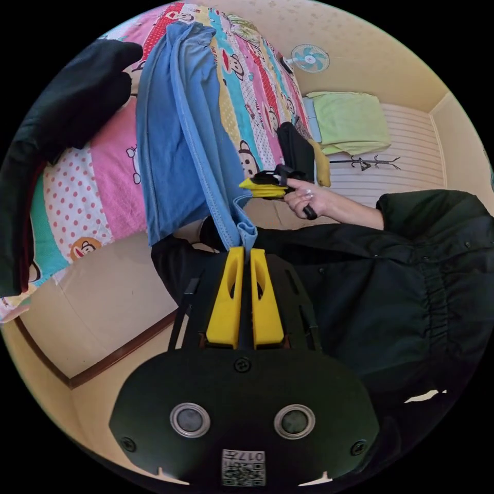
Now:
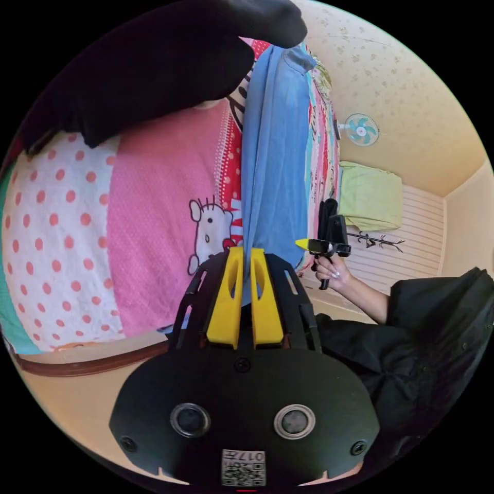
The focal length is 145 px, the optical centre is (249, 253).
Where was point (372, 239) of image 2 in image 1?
[366, 161]
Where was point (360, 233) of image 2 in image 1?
[352, 158]
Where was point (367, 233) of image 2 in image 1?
[359, 156]
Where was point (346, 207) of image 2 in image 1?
[328, 135]
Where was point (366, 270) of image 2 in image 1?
[368, 195]
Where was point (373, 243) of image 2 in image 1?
[368, 165]
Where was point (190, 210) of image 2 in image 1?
[128, 154]
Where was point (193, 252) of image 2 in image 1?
[135, 171]
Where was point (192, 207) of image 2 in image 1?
[129, 152]
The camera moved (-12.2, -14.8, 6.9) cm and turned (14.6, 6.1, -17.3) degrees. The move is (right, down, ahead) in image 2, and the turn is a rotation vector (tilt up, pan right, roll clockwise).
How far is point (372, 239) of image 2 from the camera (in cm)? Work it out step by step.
In image 1: (366, 161)
Lens distortion: too large to triangulate
Depth ≈ 163.0 cm
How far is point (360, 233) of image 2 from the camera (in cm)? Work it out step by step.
In image 1: (352, 158)
Lens distortion: too large to triangulate
Depth ≈ 176.0 cm
